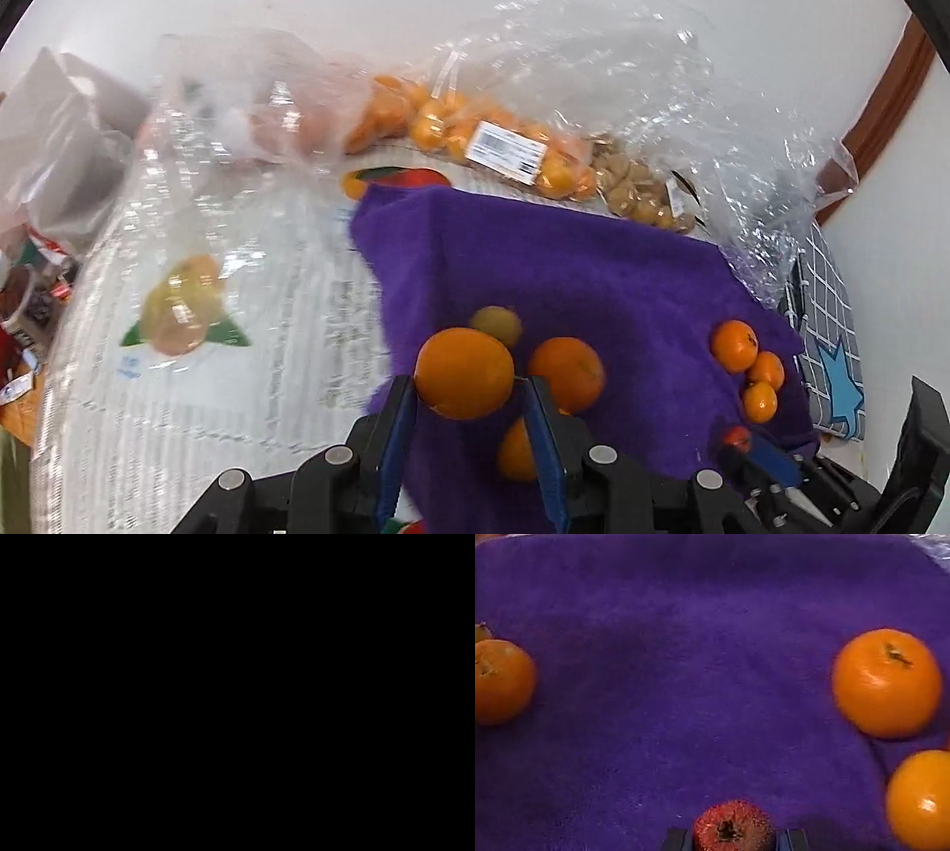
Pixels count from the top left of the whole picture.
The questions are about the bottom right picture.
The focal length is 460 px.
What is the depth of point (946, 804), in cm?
13.0
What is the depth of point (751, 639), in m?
0.215
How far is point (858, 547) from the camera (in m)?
0.219
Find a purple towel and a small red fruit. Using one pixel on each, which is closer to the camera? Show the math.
Purple towel: at (653, 637), depth ~ 22.3 cm
Small red fruit: at (734, 842), depth ~ 11.4 cm
Comparison: 11.4 < 22.3
Closer: small red fruit
